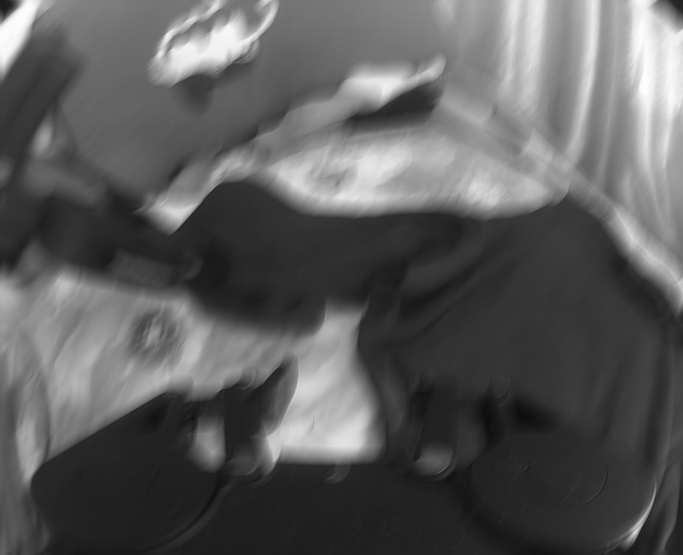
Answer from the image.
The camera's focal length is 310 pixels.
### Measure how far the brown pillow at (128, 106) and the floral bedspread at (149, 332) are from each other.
approx. 25.2 cm

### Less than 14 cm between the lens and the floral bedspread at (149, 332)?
no

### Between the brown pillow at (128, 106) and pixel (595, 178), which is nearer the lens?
the brown pillow at (128, 106)

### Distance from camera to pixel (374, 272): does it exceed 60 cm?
no

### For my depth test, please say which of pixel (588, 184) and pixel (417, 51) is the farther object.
pixel (588, 184)

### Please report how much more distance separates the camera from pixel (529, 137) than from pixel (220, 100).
approx. 11.3 cm

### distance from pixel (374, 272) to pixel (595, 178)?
approx. 76.9 cm

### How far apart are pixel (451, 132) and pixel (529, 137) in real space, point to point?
approx. 14.6 cm

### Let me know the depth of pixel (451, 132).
approx. 49.8 cm

